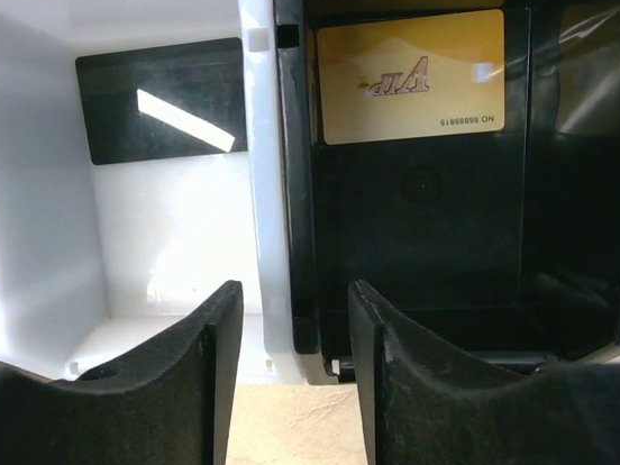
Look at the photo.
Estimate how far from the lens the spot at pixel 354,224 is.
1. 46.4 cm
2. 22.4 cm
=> 2
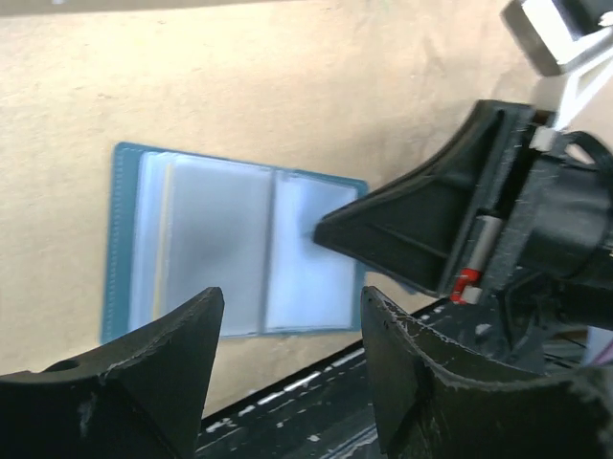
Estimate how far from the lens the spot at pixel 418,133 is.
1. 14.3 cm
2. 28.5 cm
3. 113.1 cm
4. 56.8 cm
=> 2
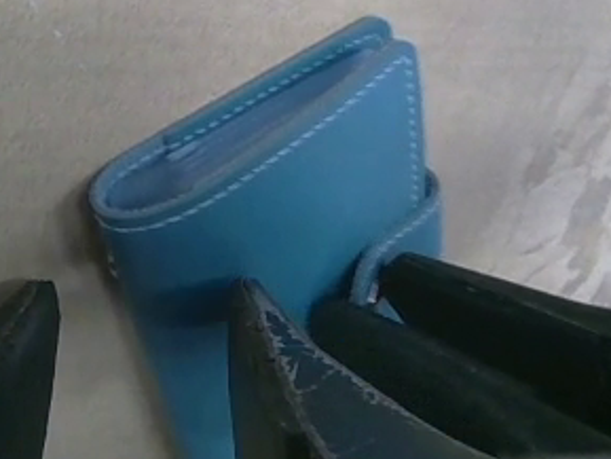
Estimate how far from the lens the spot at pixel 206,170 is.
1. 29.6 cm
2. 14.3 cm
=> 2
